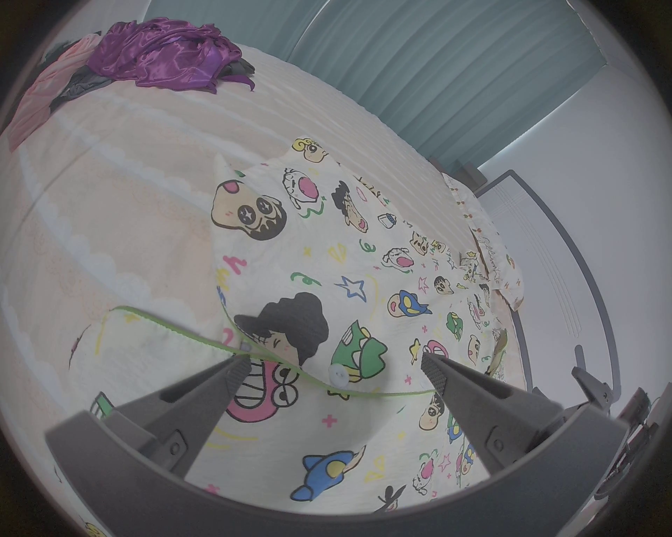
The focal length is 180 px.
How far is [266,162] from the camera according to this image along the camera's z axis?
0.512ft

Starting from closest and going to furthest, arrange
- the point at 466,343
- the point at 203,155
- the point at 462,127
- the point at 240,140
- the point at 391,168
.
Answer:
the point at 203,155 → the point at 240,140 → the point at 466,343 → the point at 391,168 → the point at 462,127

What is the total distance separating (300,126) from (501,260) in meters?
0.734

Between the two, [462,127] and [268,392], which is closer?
[268,392]

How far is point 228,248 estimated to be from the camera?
93 millimetres

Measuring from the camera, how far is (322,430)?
8.0 centimetres

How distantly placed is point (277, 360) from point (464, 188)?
1.111 metres

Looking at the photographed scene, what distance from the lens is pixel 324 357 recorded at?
10.6 cm

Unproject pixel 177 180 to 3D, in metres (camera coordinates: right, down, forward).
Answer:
(-0.123, -0.068, 0.105)

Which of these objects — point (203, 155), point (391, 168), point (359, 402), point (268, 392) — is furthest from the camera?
point (391, 168)

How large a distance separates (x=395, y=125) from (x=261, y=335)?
154.2 cm

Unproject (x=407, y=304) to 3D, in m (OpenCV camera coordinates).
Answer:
(0.076, 0.038, 0.182)

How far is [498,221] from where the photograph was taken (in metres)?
0.870

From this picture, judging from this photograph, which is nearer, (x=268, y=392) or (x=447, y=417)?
(x=268, y=392)

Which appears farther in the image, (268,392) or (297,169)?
(297,169)

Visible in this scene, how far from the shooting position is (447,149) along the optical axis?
1.165 meters

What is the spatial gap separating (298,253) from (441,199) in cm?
65.4

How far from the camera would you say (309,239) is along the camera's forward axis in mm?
137

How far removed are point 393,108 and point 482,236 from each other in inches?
42.20

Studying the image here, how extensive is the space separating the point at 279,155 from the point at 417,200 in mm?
324

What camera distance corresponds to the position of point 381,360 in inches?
4.99

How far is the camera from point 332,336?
0.379 ft

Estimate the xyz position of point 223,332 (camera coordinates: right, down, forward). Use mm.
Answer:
(-56, 32, 80)
